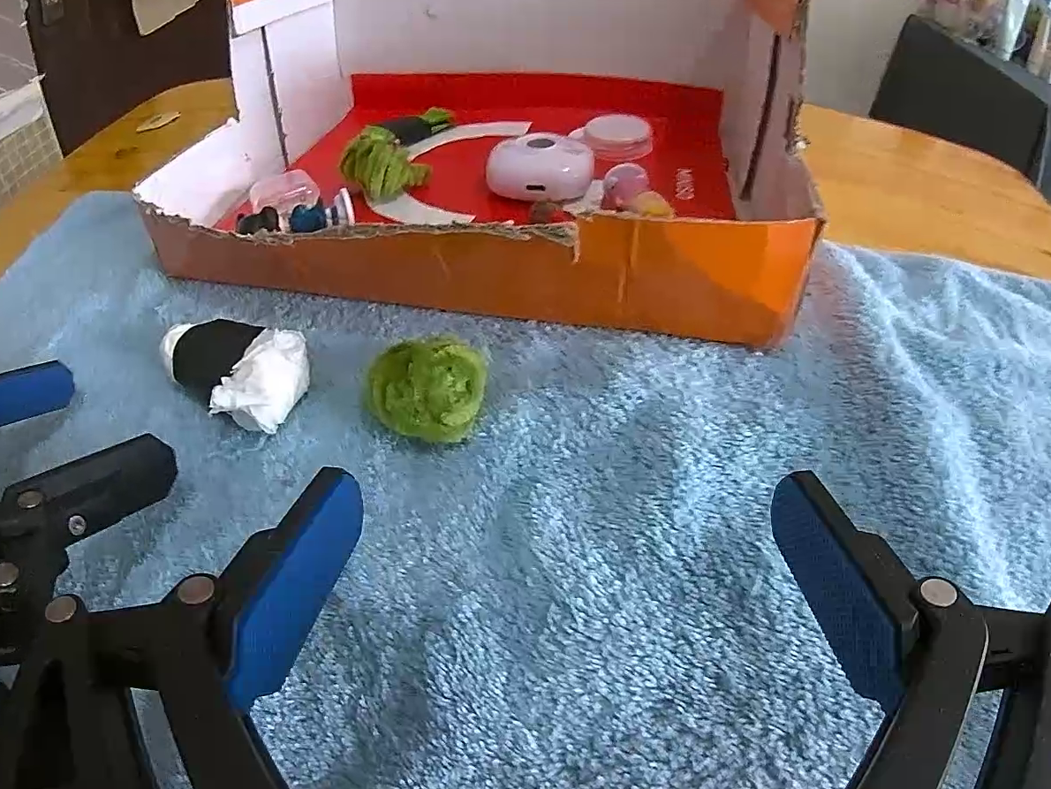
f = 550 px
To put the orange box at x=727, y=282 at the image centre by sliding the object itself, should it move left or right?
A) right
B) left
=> B
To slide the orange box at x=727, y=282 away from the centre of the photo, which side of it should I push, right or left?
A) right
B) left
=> B
